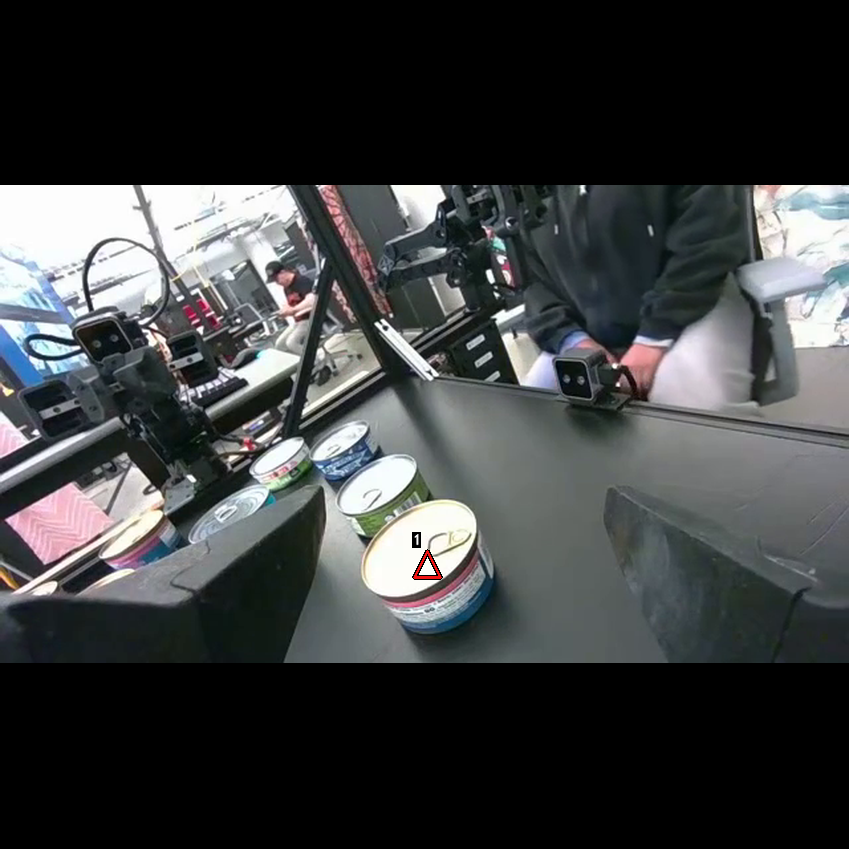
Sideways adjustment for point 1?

1.1 centimeters left.

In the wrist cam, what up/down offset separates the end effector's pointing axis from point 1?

11.6 centimeters down.

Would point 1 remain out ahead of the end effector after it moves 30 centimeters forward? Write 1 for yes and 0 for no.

0

